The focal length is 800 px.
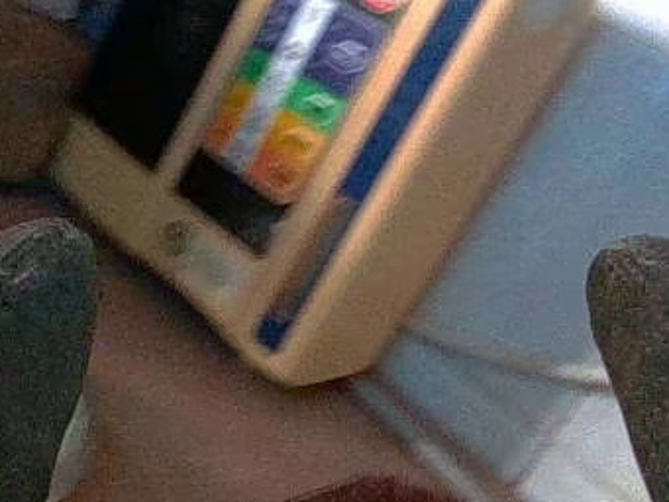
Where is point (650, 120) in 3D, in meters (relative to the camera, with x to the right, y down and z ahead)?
(0.190, -0.080, 0.486)

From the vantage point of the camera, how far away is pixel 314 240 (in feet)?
1.27

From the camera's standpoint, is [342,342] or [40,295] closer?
[40,295]

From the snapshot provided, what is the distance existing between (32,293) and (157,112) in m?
0.37

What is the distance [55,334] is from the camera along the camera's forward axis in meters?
0.09

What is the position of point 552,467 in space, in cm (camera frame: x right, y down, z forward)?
(12.9, 12.9, 48.9)

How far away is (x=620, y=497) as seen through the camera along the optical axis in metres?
0.47

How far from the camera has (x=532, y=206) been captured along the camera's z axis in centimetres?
50.9

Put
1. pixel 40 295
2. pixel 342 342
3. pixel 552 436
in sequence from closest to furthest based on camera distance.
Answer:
1. pixel 40 295
2. pixel 342 342
3. pixel 552 436

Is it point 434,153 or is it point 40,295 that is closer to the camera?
point 40,295

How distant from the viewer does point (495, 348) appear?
509 mm

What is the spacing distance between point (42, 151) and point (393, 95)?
0.22 metres

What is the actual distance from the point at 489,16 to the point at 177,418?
9.17 inches

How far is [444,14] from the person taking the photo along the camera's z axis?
0.36 metres

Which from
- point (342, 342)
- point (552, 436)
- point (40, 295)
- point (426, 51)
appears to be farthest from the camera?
point (552, 436)

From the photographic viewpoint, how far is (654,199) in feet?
1.57

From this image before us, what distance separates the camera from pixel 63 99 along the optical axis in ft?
1.47

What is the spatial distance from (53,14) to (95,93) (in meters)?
0.06

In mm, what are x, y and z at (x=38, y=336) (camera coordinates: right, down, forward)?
(-31, 9, 80)

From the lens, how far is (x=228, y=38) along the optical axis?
0.42 meters

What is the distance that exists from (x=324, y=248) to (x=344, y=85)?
0.265 ft

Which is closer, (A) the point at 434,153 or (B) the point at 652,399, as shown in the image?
(B) the point at 652,399

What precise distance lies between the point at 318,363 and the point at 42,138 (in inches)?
8.36
